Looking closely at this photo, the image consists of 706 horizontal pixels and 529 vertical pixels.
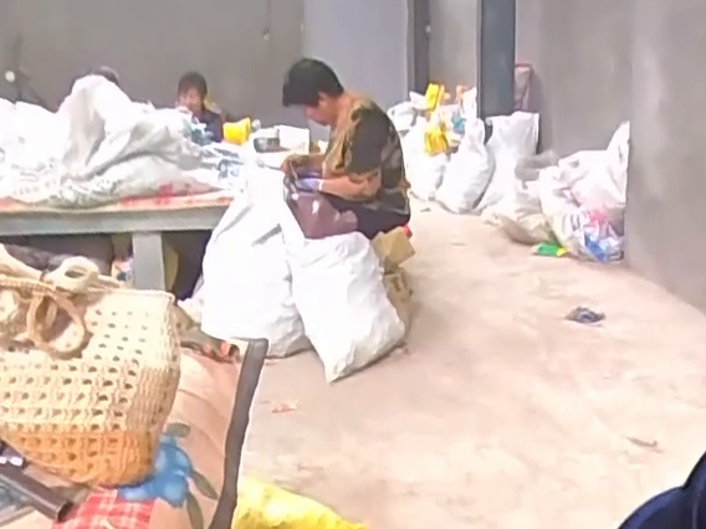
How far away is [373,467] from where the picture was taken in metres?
1.739

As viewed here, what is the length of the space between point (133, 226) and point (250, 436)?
3.048 ft

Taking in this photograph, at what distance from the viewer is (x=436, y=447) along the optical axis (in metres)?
1.846

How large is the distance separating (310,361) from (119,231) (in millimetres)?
768

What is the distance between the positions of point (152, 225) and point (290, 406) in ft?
2.709

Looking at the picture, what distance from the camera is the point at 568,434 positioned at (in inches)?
76.34

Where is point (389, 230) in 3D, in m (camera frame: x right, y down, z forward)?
(0.144, -0.134, 2.965)

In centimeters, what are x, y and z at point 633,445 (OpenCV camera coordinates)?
(69.7, 44.9, 187.5)

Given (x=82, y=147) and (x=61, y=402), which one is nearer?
(x=61, y=402)

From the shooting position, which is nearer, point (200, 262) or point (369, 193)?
point (200, 262)

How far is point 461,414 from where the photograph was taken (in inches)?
79.31

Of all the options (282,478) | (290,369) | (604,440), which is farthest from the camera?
(290,369)

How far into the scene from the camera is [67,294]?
0.639m

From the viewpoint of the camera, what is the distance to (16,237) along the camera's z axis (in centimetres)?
243.9

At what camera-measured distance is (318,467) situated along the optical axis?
1.718 meters

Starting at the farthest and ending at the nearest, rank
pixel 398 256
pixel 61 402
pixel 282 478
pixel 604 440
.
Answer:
pixel 398 256 → pixel 604 440 → pixel 282 478 → pixel 61 402

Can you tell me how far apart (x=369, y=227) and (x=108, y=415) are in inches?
92.38

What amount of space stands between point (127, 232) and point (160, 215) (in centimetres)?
13.0

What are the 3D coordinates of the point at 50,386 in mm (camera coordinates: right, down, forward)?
(-243, 98, 609)

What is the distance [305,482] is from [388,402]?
422 mm

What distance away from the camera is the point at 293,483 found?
5.546ft

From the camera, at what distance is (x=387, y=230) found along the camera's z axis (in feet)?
9.755

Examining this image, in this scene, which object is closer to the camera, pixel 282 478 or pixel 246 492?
pixel 246 492
